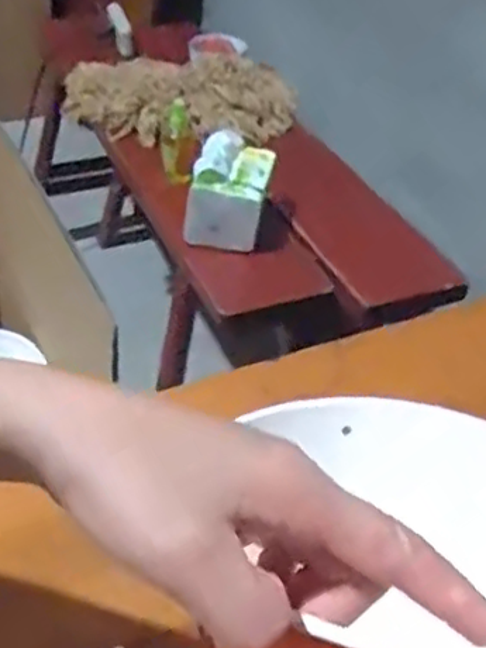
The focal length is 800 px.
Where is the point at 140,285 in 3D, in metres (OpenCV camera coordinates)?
(-0.268, -0.101, 2.098)

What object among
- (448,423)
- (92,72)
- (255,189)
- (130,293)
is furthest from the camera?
(130,293)

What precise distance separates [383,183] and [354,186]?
26.37 inches

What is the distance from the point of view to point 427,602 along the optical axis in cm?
24.5

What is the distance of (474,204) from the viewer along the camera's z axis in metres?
1.755

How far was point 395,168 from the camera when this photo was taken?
1756 mm

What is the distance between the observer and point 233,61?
1.412 metres

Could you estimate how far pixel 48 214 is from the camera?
3.936 ft

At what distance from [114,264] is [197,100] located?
2.548 feet

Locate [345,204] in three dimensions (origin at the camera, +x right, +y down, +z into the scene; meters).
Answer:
(0.148, -0.171, 1.150)

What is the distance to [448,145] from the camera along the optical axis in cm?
170.0

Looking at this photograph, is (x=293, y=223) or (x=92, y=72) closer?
(x=293, y=223)

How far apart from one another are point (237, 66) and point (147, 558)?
50.34 inches

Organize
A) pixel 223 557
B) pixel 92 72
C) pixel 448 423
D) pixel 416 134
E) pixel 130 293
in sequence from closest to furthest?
pixel 223 557 < pixel 448 423 < pixel 92 72 < pixel 416 134 < pixel 130 293

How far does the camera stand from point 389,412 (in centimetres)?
39.2

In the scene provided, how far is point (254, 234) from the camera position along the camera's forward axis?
1095 mm

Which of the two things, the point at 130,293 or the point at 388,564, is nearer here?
the point at 388,564

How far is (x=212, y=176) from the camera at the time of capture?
3.462ft

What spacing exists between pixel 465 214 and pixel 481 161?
0.131 meters

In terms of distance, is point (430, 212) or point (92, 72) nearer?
point (92, 72)

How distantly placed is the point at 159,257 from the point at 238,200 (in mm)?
1014

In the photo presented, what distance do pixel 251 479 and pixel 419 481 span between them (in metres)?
0.155

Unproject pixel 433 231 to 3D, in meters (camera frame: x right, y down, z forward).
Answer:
(0.431, -0.210, 1.817)
